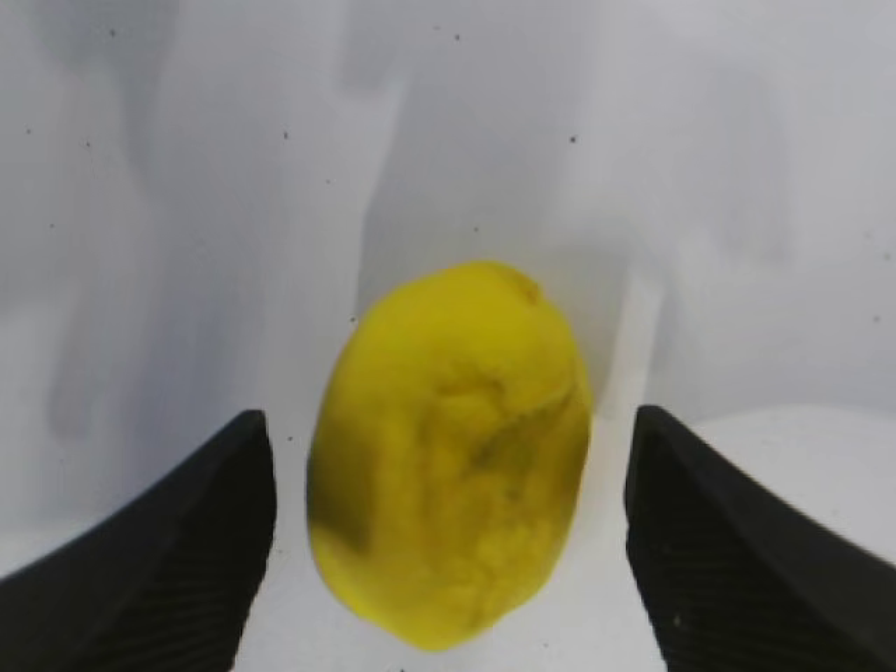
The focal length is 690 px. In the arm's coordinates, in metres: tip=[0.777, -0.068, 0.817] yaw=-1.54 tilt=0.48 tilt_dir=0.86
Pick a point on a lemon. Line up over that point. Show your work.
Lemon: at (448, 448)
Going straight down, the gripper lands at: (444, 454)
Gap right in the picture ≈ 0.003 m
Gap up in the picture ≈ 0.003 m
Picture right, in the arm's axes = (cos(yaw), sin(yaw)) = (cos(-1.54), sin(-1.54)) = (0.031, -1.000)
Picture up, in the arm's axes = (-sin(yaw), cos(yaw)) = (1.000, 0.031)
Move = gap right × picture right + gap up × picture up = 0.003 × (0.031, -1.000) + 0.003 × (1.000, 0.031) = (0.003, -0.003) m
New position = tip + move = (0.777, -0.068) + (0.003, -0.003) = (0.780, -0.071) m
Distance to move = √(0.003² + (-0.003)²) = 0.004 m
Lined up to begin with (within 0.02 m)? 0.004 < 0.02, so yes
